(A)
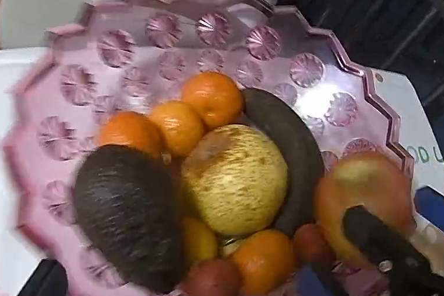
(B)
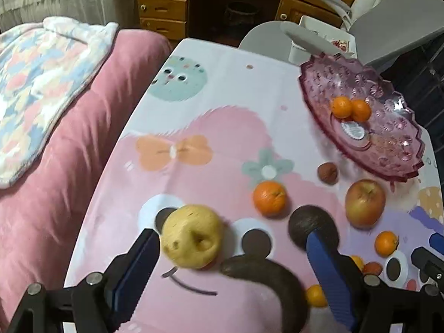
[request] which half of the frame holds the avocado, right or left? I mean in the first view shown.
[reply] left
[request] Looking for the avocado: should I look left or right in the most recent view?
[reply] right
